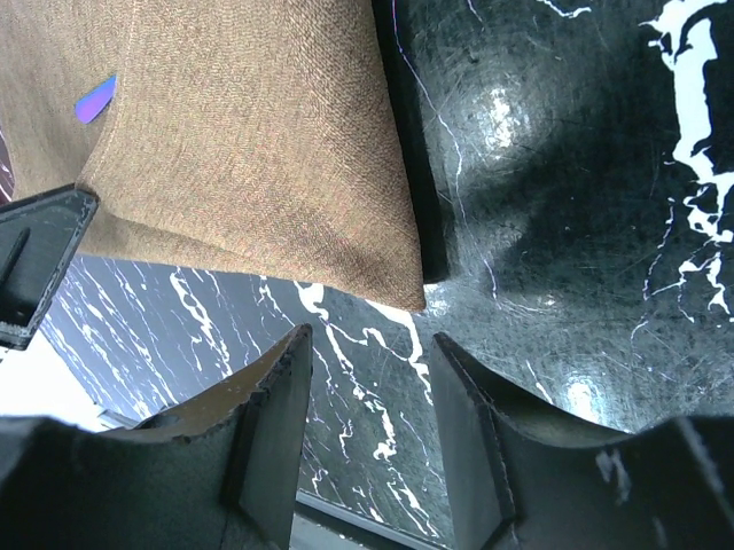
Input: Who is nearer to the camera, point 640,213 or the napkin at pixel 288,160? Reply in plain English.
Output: Out of point 640,213 and the napkin at pixel 288,160, closest to the camera is point 640,213.
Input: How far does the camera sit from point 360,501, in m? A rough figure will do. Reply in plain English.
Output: The camera sees point 360,501 at a depth of 0.31 metres.
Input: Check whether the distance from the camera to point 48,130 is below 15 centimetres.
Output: No.
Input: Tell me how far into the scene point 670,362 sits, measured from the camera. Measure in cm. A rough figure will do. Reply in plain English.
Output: Point 670,362 appears at a camera distance of 13 centimetres.
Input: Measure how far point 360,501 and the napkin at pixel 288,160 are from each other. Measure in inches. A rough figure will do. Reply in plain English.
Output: The distance from point 360,501 to the napkin at pixel 288,160 is 10 inches.
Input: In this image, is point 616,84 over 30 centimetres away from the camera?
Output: No.
